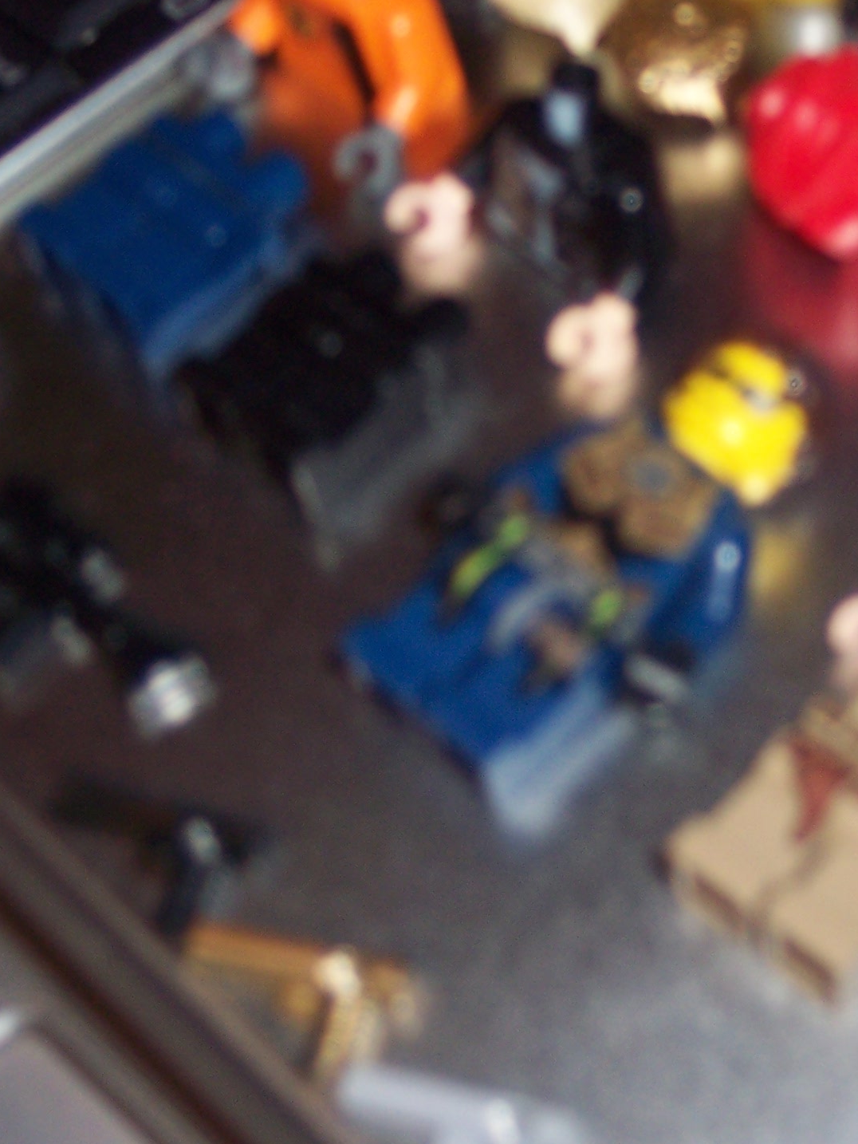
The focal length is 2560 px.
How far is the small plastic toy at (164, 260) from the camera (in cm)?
23.0
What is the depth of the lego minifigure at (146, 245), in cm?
23.0
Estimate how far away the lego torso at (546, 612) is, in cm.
19.7
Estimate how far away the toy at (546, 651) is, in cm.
19.7
